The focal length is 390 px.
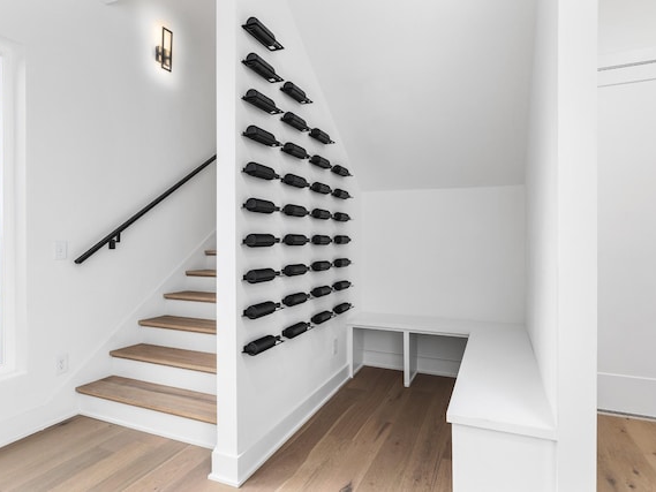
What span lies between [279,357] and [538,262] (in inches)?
57.9

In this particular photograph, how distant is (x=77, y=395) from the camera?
8.32 ft

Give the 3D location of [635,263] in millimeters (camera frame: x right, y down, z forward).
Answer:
(1991, 112, 2486)

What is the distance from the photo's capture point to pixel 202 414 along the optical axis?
83.8 inches

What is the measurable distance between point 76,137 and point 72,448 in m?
1.85

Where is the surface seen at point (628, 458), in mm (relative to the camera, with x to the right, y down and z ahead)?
(1577, 1111, 2016)

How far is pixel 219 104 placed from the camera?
1.90 meters

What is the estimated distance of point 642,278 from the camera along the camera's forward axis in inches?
97.3

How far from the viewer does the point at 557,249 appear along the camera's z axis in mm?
1302

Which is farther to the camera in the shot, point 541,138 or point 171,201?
point 171,201

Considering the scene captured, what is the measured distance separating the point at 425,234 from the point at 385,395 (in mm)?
1371

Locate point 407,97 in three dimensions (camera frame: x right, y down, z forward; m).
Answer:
(0.54, -1.00, 2.63)

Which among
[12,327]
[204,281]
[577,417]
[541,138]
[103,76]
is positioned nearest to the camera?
[577,417]

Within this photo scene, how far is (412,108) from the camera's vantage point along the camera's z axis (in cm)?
270

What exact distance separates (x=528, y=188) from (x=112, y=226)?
9.59 feet

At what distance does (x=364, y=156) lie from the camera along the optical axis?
3178 millimetres

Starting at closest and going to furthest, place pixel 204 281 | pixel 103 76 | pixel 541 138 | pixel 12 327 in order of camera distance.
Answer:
pixel 541 138
pixel 12 327
pixel 103 76
pixel 204 281

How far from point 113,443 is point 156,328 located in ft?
2.79

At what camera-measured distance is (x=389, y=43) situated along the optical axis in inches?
93.8

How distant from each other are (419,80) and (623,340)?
7.09 ft

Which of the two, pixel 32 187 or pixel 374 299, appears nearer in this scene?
pixel 32 187

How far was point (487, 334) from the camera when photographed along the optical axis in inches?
107

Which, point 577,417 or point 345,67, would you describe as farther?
point 345,67
